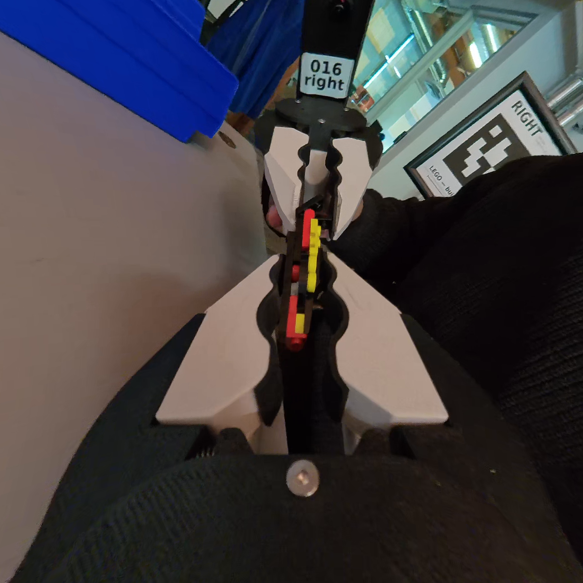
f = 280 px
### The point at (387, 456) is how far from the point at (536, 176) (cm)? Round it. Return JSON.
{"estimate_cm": 34}

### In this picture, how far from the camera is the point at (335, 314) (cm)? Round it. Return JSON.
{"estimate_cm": 10}

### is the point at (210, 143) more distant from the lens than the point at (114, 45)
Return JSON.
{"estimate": true}

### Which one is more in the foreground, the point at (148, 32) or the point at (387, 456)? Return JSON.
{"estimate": "point at (387, 456)"}

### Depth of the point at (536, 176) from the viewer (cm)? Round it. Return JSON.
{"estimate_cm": 26}

